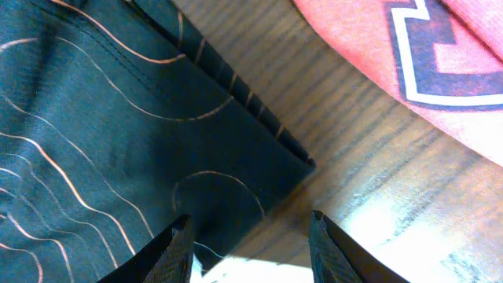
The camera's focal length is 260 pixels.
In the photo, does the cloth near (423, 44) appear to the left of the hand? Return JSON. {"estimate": false}
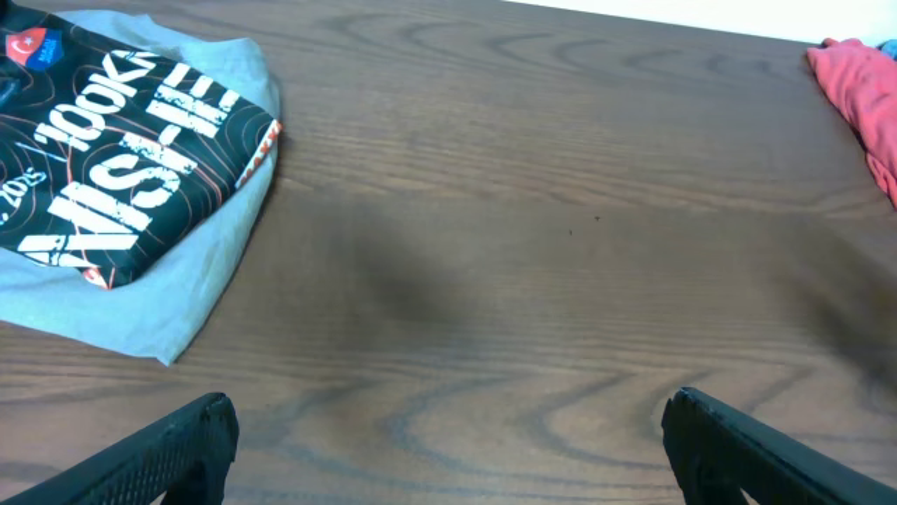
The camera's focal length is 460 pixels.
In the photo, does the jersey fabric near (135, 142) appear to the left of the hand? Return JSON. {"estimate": true}
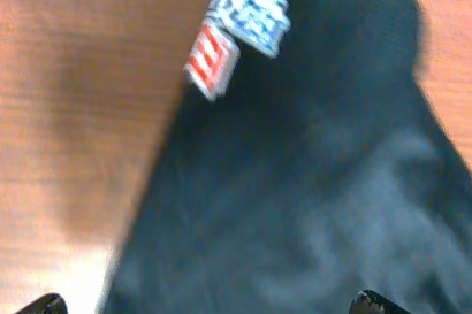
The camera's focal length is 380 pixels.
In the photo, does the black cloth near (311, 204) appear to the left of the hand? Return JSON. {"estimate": false}
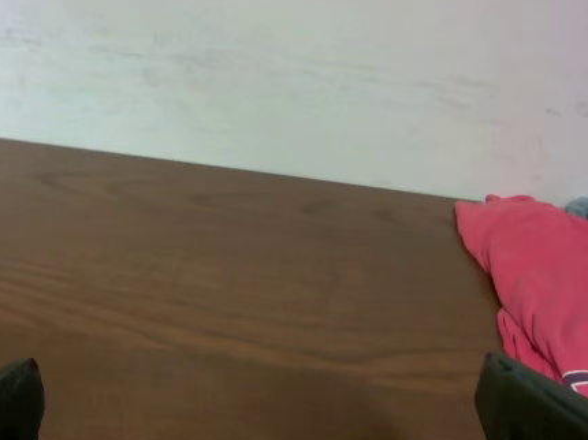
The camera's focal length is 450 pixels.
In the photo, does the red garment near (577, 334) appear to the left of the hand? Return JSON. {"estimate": false}
